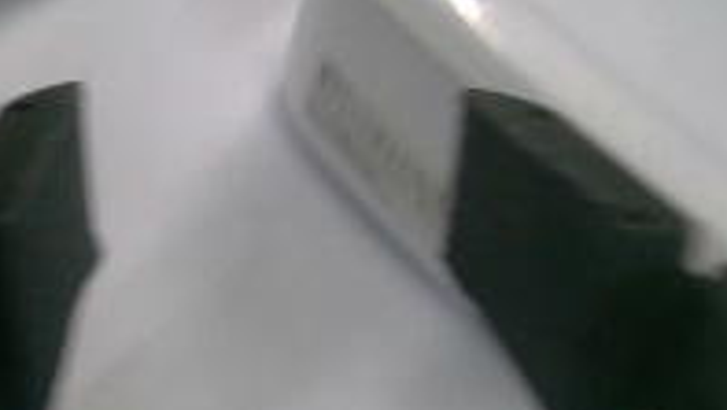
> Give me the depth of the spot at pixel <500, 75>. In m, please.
~0.136m
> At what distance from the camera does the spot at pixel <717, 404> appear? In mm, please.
~71mm
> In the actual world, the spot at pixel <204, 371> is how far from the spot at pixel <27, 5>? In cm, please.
~9.6cm
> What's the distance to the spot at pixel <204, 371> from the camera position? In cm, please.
~14.7cm
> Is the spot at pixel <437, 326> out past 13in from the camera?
no
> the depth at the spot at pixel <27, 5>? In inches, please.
~6.9in
